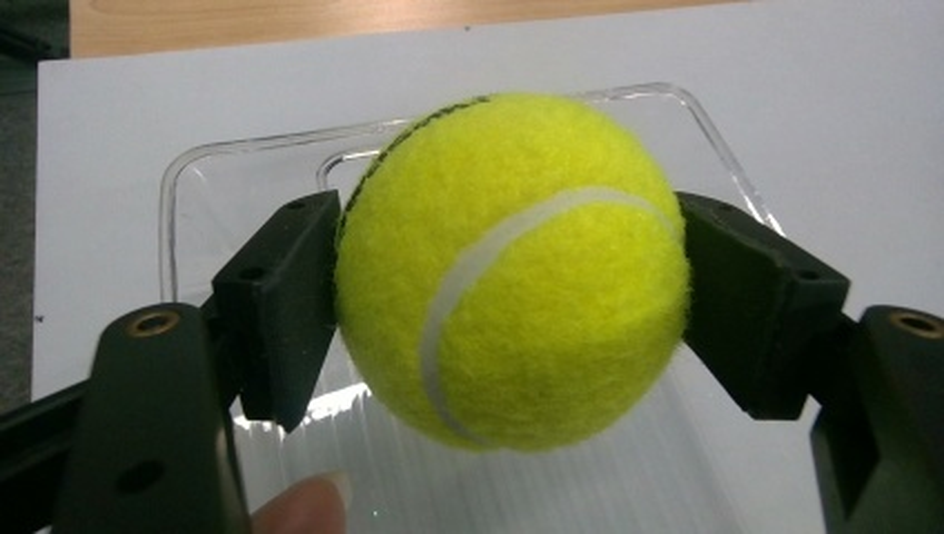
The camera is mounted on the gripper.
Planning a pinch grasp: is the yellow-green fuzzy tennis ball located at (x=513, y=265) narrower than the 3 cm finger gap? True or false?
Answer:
False.
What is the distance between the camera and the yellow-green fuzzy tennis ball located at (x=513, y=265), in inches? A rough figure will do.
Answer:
3 in.
